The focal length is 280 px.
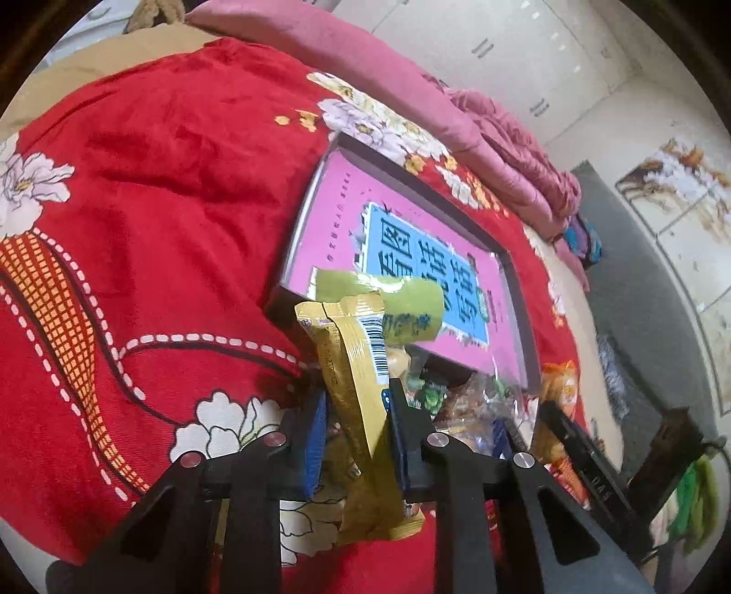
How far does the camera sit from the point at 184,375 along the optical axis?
0.112 m

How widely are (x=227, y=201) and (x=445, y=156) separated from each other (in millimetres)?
452

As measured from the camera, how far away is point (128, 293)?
10.7 cm

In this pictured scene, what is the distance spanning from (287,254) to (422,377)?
119 millimetres

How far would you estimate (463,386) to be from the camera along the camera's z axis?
19.9cm

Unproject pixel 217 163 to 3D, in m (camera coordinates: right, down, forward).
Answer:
(-0.114, -0.120, 0.181)

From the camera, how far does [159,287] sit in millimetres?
119

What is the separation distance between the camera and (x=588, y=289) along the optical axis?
1.252m

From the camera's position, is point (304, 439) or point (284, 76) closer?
point (304, 439)

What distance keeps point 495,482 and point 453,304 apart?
0.764ft

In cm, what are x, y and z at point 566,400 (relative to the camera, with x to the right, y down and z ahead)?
(17.0, 7.1, 17.9)

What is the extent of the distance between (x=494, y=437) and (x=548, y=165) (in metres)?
1.074

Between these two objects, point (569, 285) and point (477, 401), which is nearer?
point (477, 401)

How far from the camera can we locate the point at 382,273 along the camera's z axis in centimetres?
23.9

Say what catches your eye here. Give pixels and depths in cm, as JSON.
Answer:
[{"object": "green packet", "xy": [407, 306], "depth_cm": 15.8}, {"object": "gold snack packet", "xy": [354, 361], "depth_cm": 10.5}]

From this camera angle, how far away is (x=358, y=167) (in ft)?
0.957

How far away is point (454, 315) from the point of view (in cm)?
27.3

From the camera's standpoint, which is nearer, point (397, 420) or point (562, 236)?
point (397, 420)
